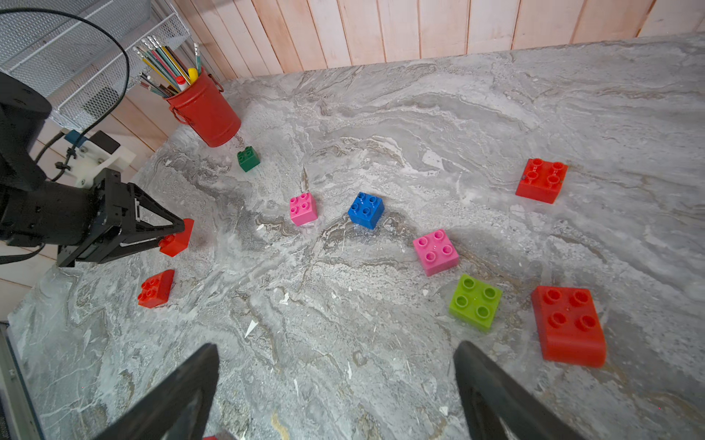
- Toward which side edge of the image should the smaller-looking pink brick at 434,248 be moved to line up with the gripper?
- Left.
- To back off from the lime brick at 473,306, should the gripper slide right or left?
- Left.
